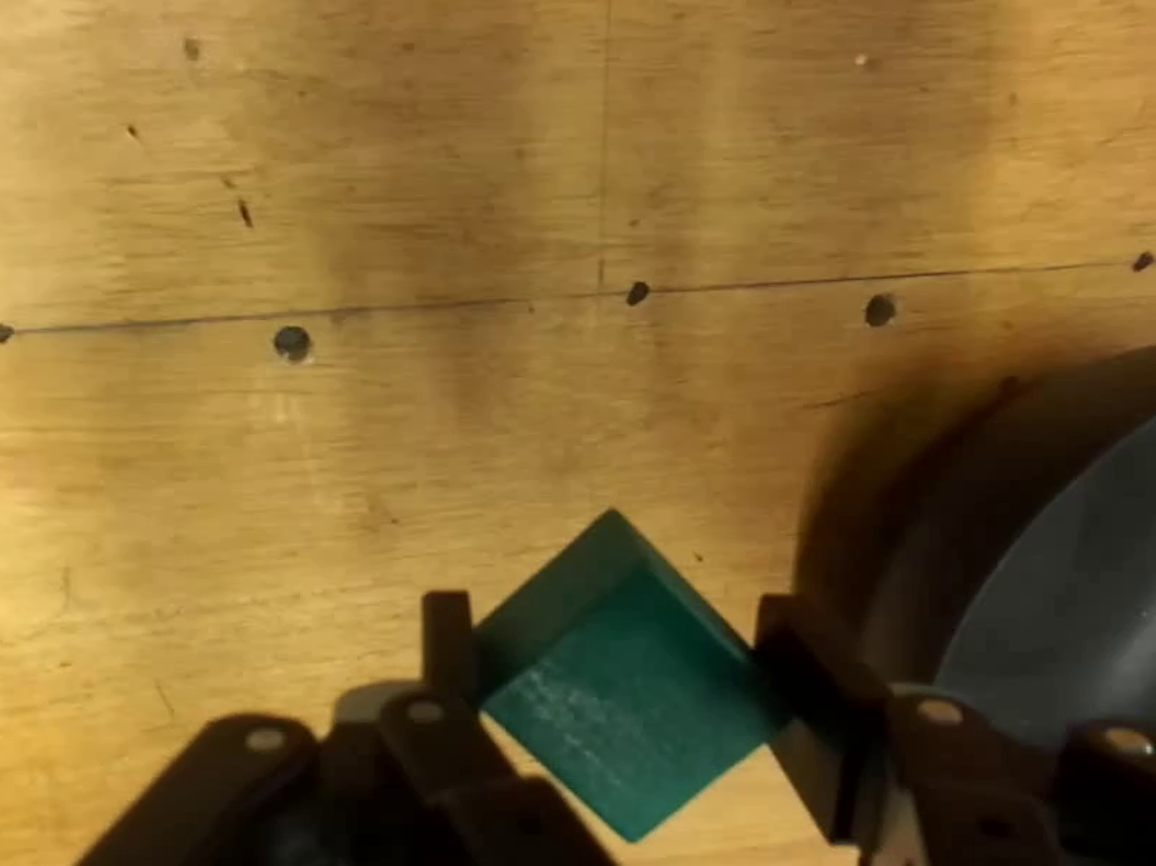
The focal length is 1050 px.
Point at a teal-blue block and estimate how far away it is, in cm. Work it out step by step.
Location: (626, 690)
Edge pixels: (526, 583), (713, 778)
Size in the image = sqrt((713 - 526)**2 + (778 - 583)**2) = 270 px
Actual size ~ 3.9 cm
Distance from the camera = focal length * actual size / size in the image = 1050 * 3.9 / 270 = 15.2 cm
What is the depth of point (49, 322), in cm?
24.8
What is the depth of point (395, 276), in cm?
25.7
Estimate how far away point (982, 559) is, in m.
0.238
